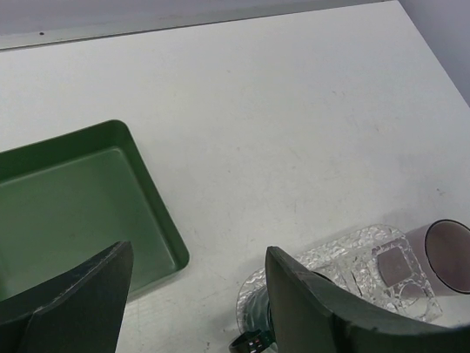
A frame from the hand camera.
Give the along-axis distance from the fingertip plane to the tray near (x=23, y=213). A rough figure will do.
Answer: Around 15 centimeters
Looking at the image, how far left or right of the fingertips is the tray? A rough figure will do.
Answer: 20 centimeters left
